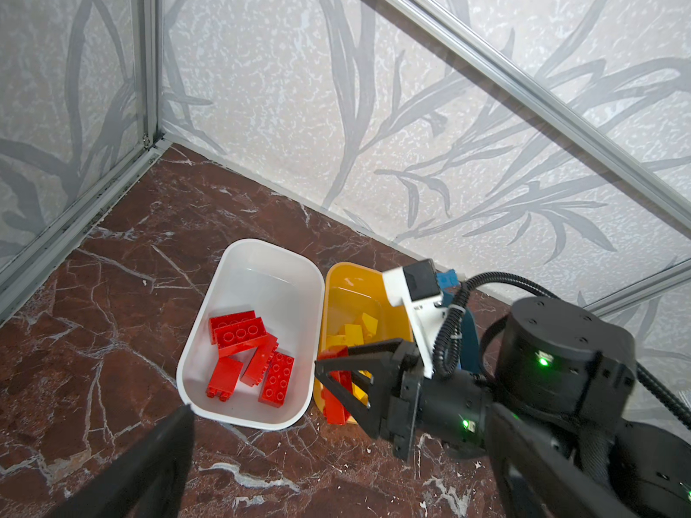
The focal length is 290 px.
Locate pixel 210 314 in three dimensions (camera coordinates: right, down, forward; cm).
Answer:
(-20.1, 7.6, 42.8)

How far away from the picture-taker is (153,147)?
572 millimetres

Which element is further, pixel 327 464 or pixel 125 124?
pixel 125 124

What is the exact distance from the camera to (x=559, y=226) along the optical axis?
0.691 meters

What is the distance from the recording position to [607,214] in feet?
2.157

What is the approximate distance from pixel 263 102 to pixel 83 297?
41.7 cm

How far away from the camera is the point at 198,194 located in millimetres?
539

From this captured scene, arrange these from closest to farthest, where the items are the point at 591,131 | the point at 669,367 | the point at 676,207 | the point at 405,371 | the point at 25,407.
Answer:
the point at 405,371 < the point at 25,407 < the point at 591,131 < the point at 676,207 < the point at 669,367

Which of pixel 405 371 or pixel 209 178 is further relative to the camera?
pixel 209 178

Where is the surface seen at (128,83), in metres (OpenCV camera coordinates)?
(-0.378, -0.285, 0.493)

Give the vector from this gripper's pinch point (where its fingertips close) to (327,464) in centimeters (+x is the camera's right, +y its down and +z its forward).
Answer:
(-2.3, 21.5, 30.8)

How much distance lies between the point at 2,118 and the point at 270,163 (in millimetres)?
394

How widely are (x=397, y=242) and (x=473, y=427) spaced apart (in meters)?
0.564

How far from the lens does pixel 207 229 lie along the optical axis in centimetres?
50.8

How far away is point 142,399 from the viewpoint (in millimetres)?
345

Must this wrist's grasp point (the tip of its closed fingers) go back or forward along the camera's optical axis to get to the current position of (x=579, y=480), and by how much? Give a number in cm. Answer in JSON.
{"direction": "back", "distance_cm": 2.9}

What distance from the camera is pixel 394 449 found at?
235 millimetres

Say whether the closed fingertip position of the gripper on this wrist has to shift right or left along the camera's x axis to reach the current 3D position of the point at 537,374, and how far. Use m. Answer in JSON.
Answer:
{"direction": "right", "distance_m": 0.130}

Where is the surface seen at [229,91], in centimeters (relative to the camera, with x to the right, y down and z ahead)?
(-22.0, -29.5, 54.2)

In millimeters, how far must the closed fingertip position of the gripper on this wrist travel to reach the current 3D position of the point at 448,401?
174

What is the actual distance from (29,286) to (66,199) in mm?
165

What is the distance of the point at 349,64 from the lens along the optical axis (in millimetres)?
497

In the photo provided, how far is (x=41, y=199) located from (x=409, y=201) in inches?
25.46

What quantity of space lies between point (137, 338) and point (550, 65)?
0.715 meters

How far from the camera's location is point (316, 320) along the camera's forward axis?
1.464ft

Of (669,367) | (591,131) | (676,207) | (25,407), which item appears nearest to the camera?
(25,407)
